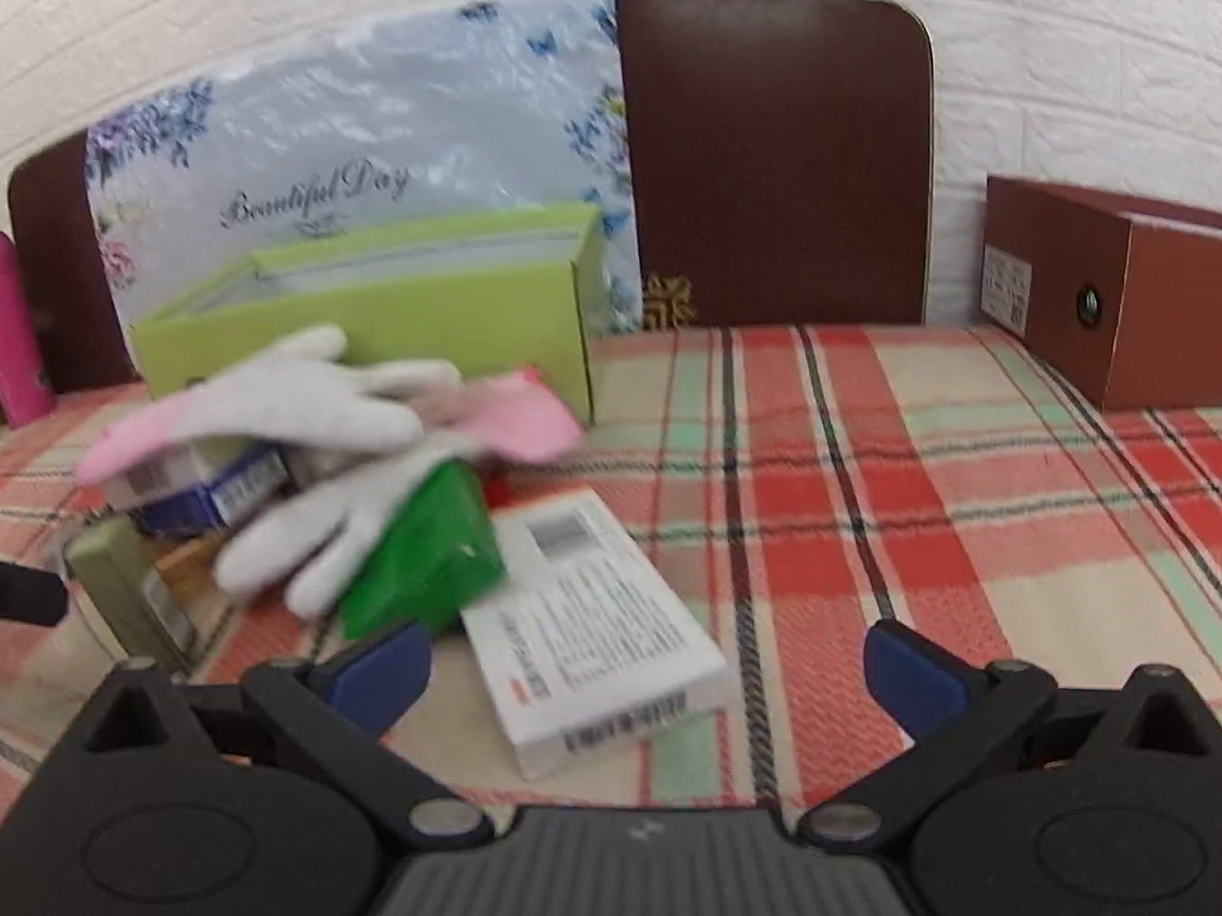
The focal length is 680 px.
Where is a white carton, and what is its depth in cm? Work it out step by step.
Location: (589, 624)
Endpoints: (476, 661), (670, 588)
Apparent span = √((670 - 476)² + (661 - 588)²) = 207 px
Real span ≈ 6.5 cm
Depth = focal length × real span / apparent span = 680 × 6.5 / 207 = 21.4 cm
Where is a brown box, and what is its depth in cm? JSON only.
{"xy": [1193, 322], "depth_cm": 28.5}
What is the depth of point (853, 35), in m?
0.372
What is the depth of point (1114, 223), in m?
0.277
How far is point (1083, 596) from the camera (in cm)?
21.5
